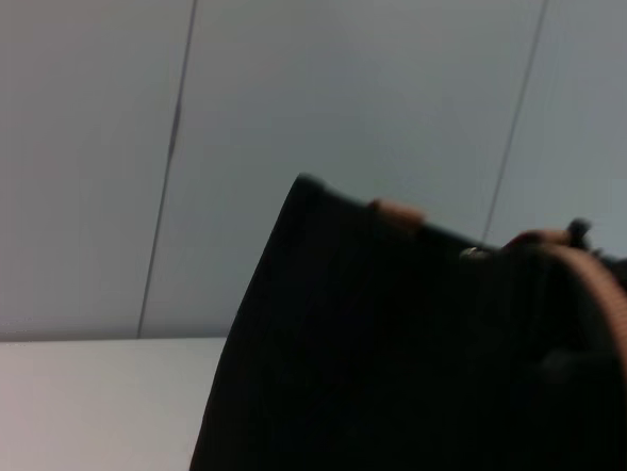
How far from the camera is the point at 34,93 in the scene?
479 mm

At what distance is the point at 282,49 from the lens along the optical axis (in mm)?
555

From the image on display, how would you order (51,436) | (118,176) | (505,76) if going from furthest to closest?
(505,76)
(118,176)
(51,436)

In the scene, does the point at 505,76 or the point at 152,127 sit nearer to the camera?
the point at 152,127

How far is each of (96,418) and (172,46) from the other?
0.287 metres

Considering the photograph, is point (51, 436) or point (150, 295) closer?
point (51, 436)

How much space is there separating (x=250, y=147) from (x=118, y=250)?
14.5cm

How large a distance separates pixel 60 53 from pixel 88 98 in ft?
0.124

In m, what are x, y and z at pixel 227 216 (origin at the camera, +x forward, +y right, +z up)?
(0.588, -0.079, 0.017)

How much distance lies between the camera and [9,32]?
0.458 metres

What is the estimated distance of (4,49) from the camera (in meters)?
0.460

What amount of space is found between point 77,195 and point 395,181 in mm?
314

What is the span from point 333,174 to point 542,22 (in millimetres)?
300

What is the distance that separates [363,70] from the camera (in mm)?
602

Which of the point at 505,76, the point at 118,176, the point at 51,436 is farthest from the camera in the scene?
the point at 505,76

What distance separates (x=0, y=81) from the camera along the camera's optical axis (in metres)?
0.466

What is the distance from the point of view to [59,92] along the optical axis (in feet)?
1.596

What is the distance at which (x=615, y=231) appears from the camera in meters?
0.897

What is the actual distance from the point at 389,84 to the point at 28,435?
426 millimetres

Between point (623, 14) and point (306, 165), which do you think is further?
point (623, 14)

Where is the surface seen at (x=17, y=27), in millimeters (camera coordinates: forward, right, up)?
(459, -210, 148)

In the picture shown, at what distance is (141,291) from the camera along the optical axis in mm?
575

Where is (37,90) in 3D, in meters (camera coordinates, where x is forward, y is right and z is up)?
(0.479, -0.204, 0.108)
